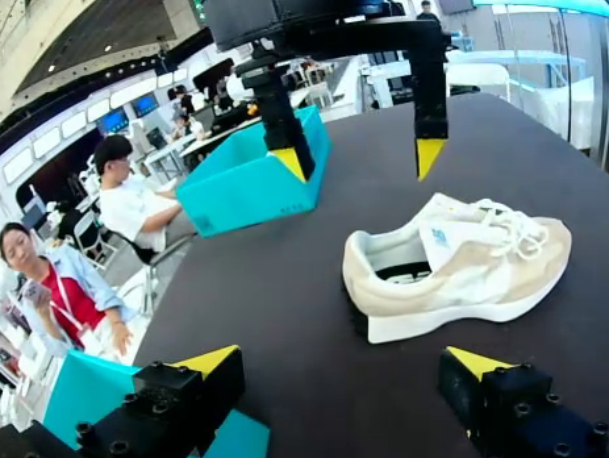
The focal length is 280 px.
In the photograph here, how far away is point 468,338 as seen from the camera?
0.244 metres

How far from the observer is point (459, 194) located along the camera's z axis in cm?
43.4

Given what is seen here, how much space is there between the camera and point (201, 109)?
258.3 cm

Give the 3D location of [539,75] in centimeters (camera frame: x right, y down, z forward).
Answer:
(308.7, -222.5, 233.6)

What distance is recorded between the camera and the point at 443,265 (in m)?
0.214

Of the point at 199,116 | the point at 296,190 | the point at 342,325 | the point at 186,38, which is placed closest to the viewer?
the point at 342,325

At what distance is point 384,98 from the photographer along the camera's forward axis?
6.150 feet

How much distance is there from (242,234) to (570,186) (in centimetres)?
67.4

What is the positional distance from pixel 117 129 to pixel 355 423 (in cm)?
729.7

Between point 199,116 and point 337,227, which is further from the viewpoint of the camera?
point 199,116

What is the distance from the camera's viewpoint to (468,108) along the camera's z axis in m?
0.745

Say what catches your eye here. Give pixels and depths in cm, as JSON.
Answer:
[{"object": "shoe", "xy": [464, 266], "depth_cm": 21.4}]

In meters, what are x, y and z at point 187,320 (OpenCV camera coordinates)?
(-0.214, 0.158, 0.449)

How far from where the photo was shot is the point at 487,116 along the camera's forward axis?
2.145ft

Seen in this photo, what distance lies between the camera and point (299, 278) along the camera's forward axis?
0.426 meters

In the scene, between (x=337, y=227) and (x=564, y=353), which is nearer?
(x=564, y=353)

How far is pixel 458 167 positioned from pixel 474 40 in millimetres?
6021

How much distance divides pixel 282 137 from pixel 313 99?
2550 mm
